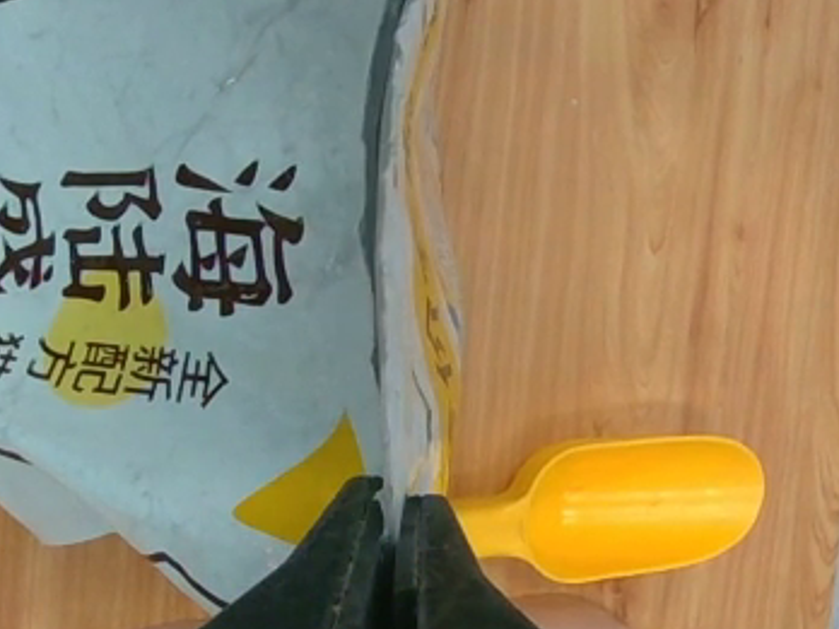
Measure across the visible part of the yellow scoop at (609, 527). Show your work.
Physical span ≈ 5.8 cm
Edges: (605, 443), (612, 577)
Apparent span = √((612 - 605)² + (577 - 443)²) = 134 px
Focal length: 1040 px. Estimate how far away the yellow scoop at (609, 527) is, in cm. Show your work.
Depth = focal length × physical span / apparent span = 1040 × 5.8 / 134 = 45.0 cm
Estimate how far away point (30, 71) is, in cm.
17.8
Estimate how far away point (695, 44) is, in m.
0.489
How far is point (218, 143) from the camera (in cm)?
16.3
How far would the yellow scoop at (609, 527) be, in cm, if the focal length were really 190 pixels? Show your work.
Depth = focal length × physical span / apparent span = 190 × 5.8 / 134 = 8.2 cm
